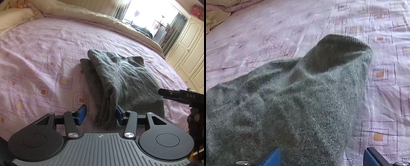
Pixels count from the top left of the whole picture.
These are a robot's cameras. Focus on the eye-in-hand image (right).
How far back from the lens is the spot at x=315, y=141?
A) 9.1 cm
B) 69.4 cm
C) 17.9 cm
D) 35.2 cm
C

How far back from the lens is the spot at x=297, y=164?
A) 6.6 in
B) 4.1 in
A

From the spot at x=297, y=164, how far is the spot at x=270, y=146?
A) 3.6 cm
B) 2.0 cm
A

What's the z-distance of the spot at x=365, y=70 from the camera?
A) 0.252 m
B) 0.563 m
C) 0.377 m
A

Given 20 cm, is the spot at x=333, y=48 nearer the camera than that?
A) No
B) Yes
A

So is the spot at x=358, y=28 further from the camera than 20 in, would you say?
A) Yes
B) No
B

